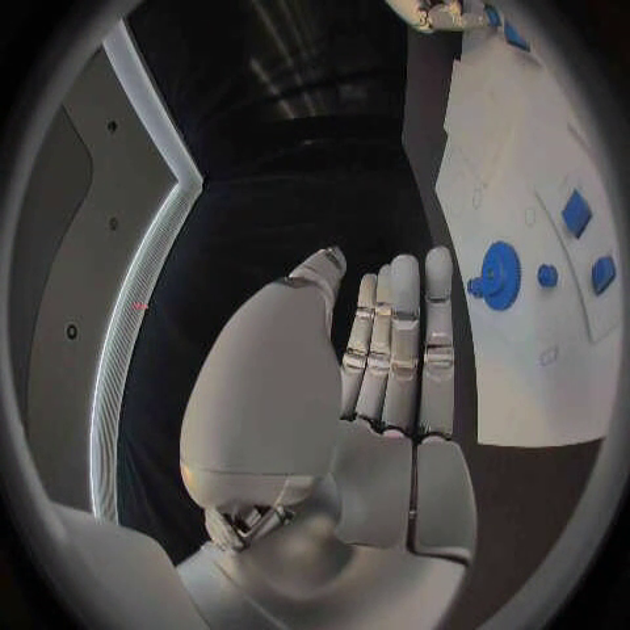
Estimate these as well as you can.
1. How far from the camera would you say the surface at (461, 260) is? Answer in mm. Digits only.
235
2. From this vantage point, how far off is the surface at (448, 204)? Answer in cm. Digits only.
26.6
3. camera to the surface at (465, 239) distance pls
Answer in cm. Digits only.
21.5
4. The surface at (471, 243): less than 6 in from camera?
Nope.
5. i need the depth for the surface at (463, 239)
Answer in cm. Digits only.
21.9
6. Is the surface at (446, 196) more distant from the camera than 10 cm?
Yep.
